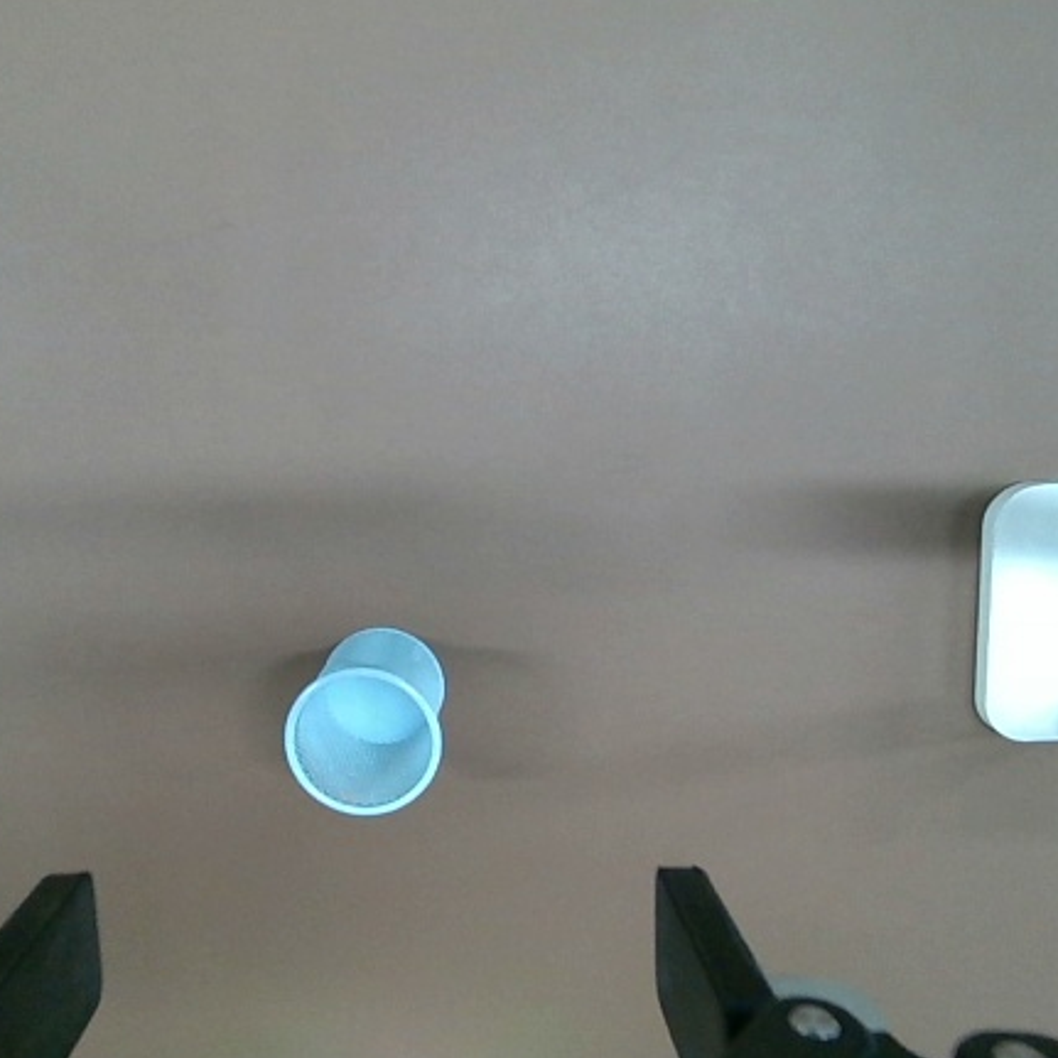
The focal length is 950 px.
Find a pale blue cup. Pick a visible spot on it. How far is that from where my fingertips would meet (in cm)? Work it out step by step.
Where the fingertips would meet: at (377, 887), depth ≈ 16.4 cm
Pale blue cup: at (366, 745), depth ≈ 62.3 cm
Forward = object depth - fingertip depth = 62.3 - 16.4 = 45.9 cm
Right of the fingertips ≈ -3.7 cm
Down from the fingertips ≈ 7.4 cm
Total distance = √(forward² + right² + down²) = √(45.9² + (-3.7)² + 7.4²) = 46.6 cm
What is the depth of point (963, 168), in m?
0.56
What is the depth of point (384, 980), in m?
0.68
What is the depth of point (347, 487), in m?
0.61
